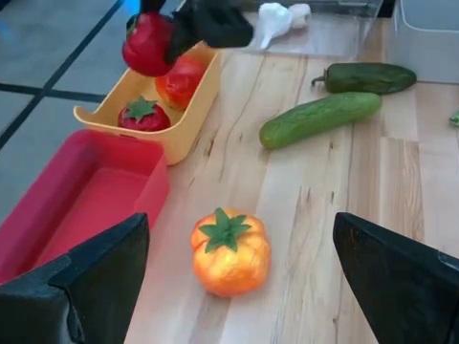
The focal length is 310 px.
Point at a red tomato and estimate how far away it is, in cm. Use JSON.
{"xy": [177, 84], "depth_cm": 42.6}
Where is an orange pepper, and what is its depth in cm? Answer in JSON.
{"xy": [230, 244], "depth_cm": 26.6}
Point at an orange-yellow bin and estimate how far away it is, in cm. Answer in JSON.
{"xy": [135, 85], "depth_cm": 47.4}
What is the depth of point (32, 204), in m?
0.333
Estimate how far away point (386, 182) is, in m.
0.356
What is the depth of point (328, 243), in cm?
32.2
